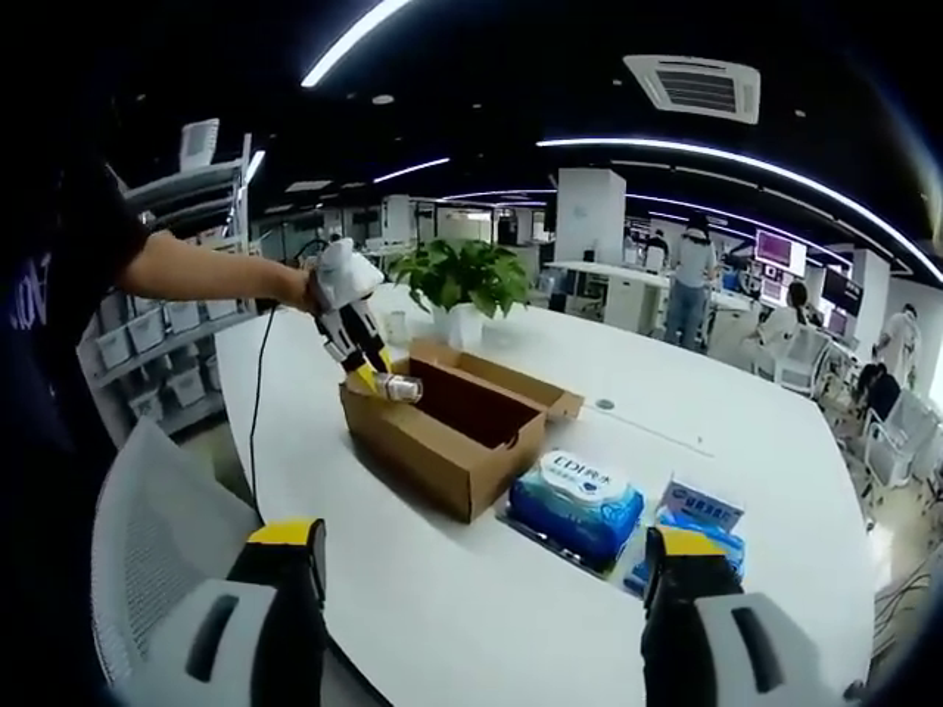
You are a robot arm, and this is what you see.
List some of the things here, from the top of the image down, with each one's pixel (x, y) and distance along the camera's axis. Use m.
green potted plant: [464, 283], 0.760 m
brown cardboard box: [478, 424], 0.496 m
blue wet wipes pack: [590, 511], 0.293 m
blue wet wipes pack: [635, 579], 0.252 m

